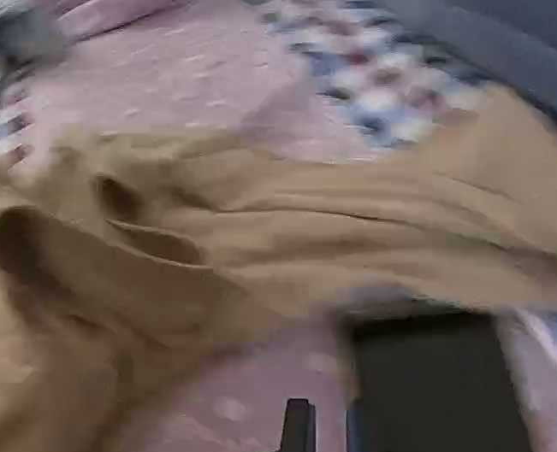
<question>how far is pixel 165,357 from pixel 305,446 in real life
[mm]</question>
<answer>approx 136 mm</answer>
<question>Is pixel 305,446 farther from the camera than pixel 165,357, or is it the other way around?</question>
<answer>Looks like pixel 165,357.</answer>
<question>What distance separates pixel 200,133 from the camera? [mm]</question>
<answer>Around 364 mm.</answer>
